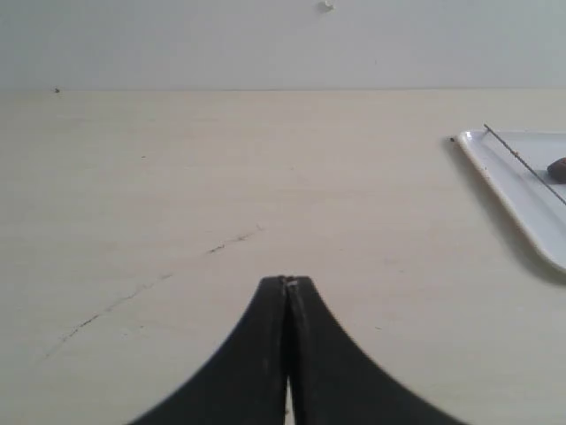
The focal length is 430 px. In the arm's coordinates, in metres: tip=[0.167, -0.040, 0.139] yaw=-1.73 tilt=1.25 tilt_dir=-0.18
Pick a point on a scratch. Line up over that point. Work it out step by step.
Scratch: at (233, 241)
Going straight down, the gripper lands: below the image
Offset right in the image: about -0.033 m
Offset up in the image: about 0.202 m
Image right, in the arm's axes = (cos(yaw), sin(yaw)) = (cos(-1.73), sin(-1.73)) = (-0.159, -0.987)
Image up, in the arm's axes = (-sin(yaw), cos(yaw)) = (0.987, -0.159)
Move = offset right * image right + offset up * image up = -0.033 * (-0.159, -0.987) + 0.202 * (0.987, -0.159) = (0.205, 0.000) m
New position = tip + move = (0.167, -0.040) + (0.205, 0.000) = (0.372, -0.040) m
Length of the move = sqrt(0.205^2 + 0.000^2) = 0.205 m
Lined up before moving (within 0.02 m)? 0.205 >= 0.02, so no
